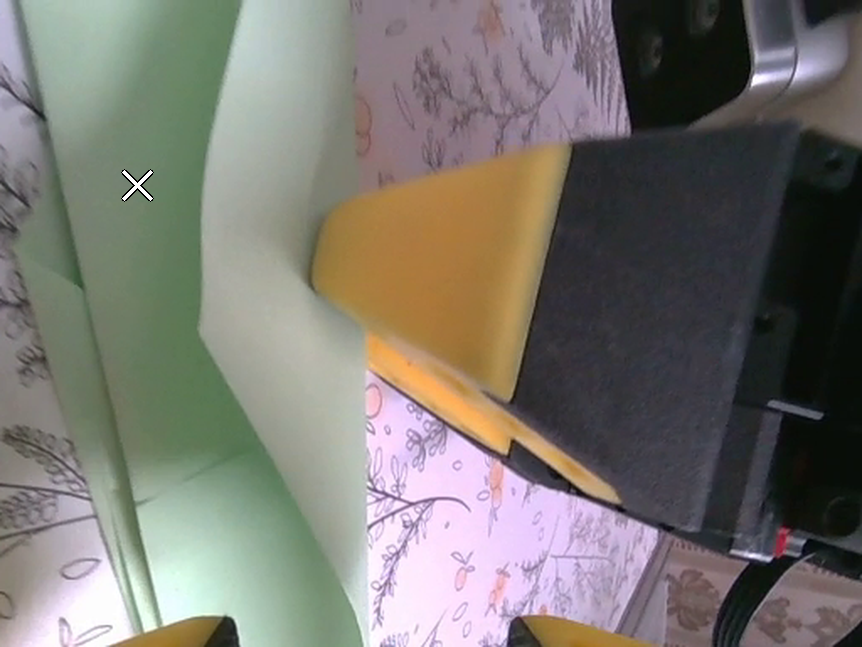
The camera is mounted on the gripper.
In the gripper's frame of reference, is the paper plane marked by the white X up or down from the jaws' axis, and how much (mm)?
58 up
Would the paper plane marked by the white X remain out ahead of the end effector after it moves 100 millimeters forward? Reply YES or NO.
NO.
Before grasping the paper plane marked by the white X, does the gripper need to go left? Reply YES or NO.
YES.
